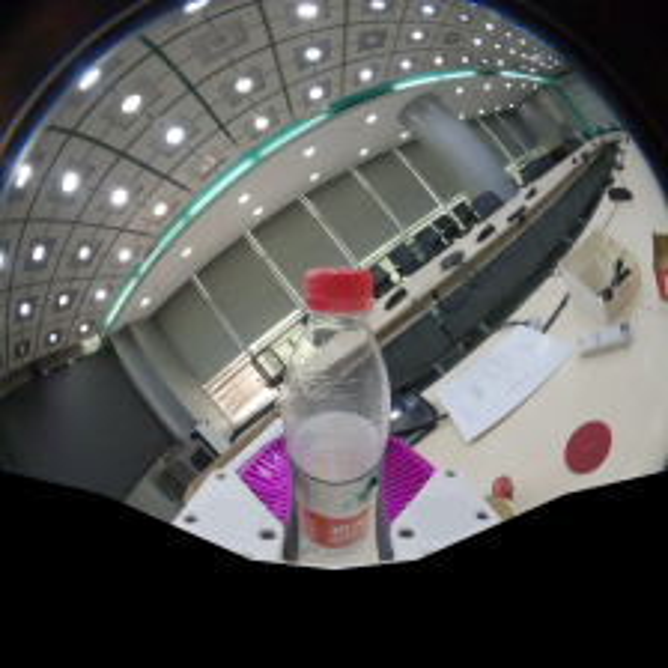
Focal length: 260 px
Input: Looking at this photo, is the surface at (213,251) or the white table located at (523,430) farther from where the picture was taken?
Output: surface at (213,251)
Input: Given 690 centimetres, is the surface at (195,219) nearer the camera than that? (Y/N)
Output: Y
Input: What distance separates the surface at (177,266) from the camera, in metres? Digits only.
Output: 3.686
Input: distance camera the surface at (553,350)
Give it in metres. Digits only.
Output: 0.388
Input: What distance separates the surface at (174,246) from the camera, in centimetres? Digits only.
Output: 305.1
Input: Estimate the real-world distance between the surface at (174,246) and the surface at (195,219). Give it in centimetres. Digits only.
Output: 52.7
